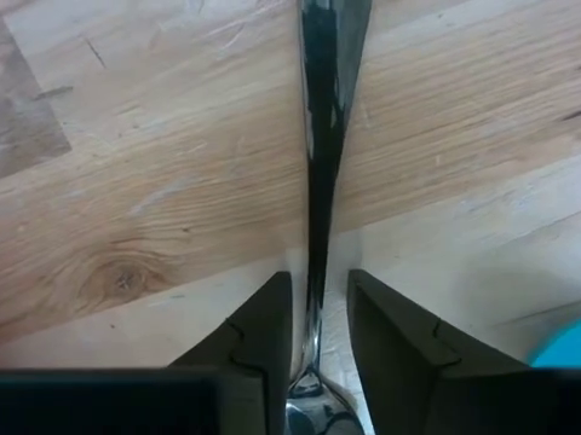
Relative to where the gripper currently aims, the black spoon seen at (320, 133) lies 0.002 m left and 0.043 m up.
Judging by eye, the black spoon seen at (320, 133) is 0.095 m from the camera.
